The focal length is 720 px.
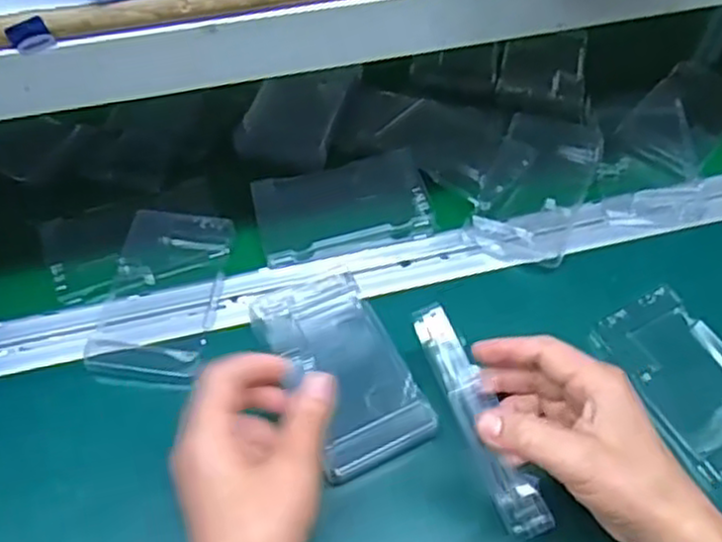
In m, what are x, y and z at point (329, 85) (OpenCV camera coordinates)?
(-0.026, -0.154, 0.601)

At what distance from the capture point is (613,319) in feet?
1.638

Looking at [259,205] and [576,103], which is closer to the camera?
[259,205]

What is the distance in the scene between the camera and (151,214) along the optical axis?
20.74 inches

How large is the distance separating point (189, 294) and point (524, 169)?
0.270m

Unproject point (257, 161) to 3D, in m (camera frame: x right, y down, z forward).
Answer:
(-0.082, -0.087, 0.574)

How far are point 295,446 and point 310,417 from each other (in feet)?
0.062

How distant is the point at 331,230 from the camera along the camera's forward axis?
0.540 metres

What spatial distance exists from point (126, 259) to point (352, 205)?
6.69 inches

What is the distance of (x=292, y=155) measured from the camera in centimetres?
57.7

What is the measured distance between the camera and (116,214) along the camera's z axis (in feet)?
1.788

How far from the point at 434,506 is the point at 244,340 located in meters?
0.163

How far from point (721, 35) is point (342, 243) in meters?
0.644

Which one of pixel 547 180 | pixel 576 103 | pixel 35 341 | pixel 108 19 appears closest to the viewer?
pixel 108 19

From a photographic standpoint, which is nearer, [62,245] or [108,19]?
[108,19]

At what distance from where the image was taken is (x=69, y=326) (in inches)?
19.72

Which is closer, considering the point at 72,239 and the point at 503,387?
the point at 503,387

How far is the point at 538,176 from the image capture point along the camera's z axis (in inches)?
21.79

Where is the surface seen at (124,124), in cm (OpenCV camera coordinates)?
(-19.0, -11.8, 58.0)

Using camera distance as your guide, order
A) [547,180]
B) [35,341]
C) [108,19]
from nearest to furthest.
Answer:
[108,19] < [35,341] < [547,180]

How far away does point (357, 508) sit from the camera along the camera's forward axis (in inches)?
16.78

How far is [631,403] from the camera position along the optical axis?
1.245 ft

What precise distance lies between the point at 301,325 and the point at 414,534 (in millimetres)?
154
